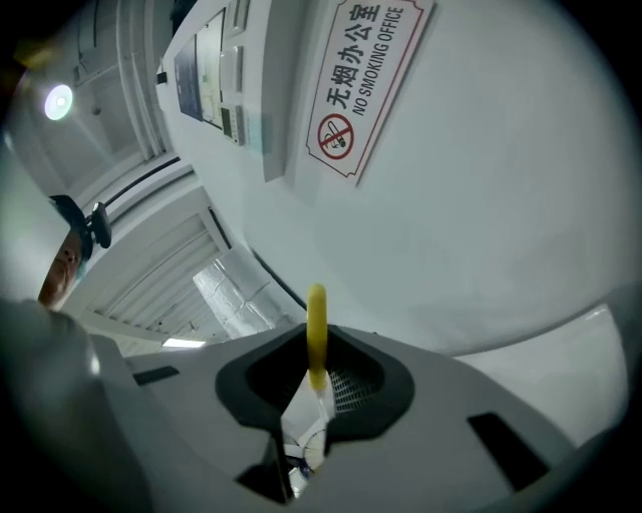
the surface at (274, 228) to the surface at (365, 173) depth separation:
31.0 centimeters
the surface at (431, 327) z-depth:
25.3 centimeters
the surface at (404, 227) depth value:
19.8 centimeters
